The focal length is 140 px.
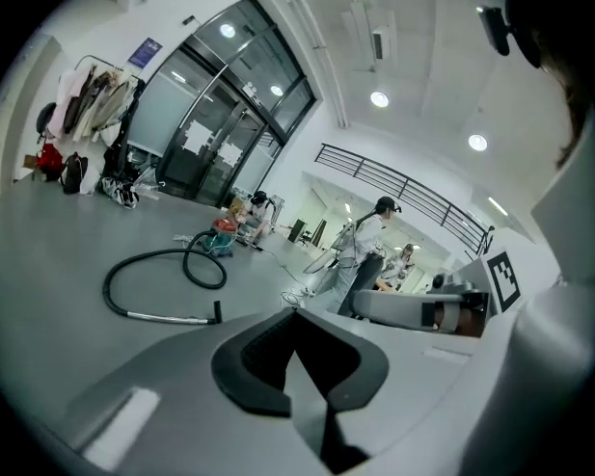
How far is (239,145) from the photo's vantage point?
2916mm

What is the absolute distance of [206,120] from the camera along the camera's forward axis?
6.691 feet

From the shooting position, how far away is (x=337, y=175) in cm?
446.8

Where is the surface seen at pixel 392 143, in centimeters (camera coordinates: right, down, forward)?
(324.4, -320.2, 392.2)

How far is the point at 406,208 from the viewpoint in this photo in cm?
364.9

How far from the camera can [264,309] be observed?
1265 millimetres

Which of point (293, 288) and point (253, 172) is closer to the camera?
point (293, 288)

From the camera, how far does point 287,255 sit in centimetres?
327.1

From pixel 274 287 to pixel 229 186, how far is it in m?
2.849

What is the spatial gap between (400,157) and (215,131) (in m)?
5.214

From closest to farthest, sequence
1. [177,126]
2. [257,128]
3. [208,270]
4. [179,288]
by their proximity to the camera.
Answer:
[179,288] < [208,270] < [177,126] < [257,128]

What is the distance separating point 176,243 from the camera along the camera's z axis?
1285 mm

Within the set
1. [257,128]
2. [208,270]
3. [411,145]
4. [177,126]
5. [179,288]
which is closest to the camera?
[179,288]

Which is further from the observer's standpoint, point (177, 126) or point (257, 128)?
point (257, 128)

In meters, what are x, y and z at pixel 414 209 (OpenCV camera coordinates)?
(3.385, -0.824, 3.565)

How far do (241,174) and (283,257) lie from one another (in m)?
2.448

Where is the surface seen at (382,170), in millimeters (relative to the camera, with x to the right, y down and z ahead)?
(2684, -2141, 4007)

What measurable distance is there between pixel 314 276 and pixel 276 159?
346.5cm

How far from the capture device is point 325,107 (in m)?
3.828

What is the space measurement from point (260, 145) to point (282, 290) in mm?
3697

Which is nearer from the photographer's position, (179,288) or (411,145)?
(179,288)

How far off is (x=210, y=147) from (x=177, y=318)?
10.326 feet

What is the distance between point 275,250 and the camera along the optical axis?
123.67 inches
